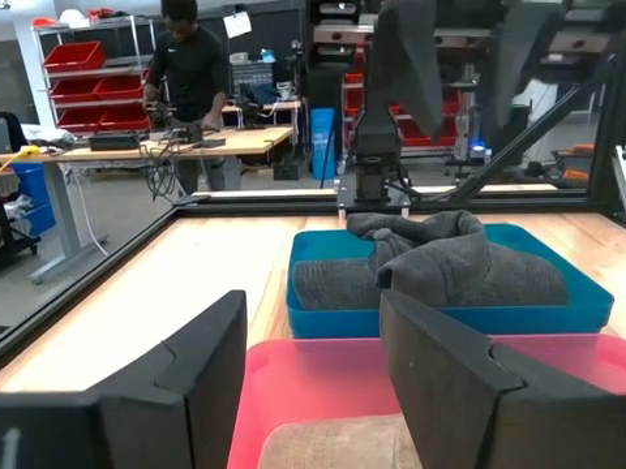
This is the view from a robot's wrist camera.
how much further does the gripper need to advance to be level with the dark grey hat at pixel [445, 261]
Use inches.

8.6 inches from the fingertips.

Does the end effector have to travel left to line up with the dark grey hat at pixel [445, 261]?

no

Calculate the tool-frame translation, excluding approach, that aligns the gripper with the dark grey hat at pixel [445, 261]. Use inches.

Shift 4.9 inches right and 3.1 inches down.

